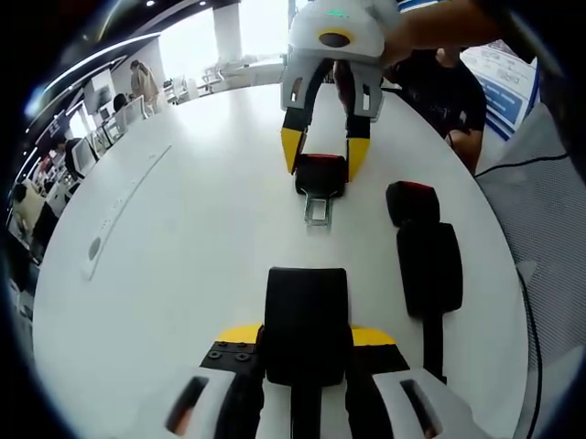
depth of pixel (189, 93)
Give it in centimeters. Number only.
266.3
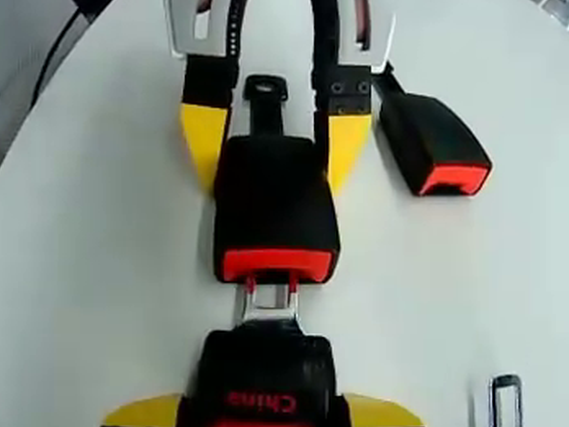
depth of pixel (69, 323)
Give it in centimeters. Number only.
12.3
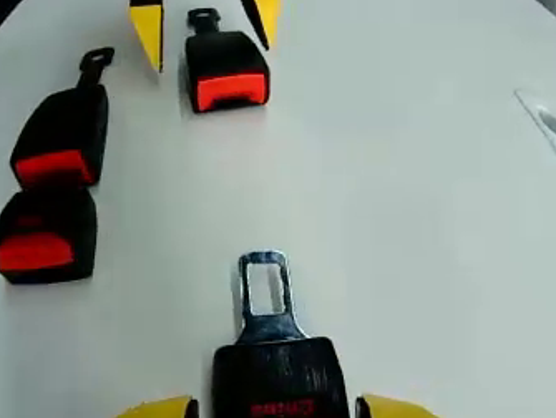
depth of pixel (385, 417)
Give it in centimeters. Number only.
8.3
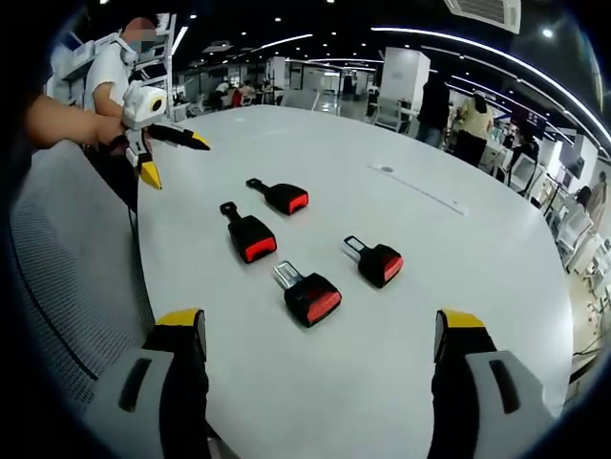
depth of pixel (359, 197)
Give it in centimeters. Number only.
42.4
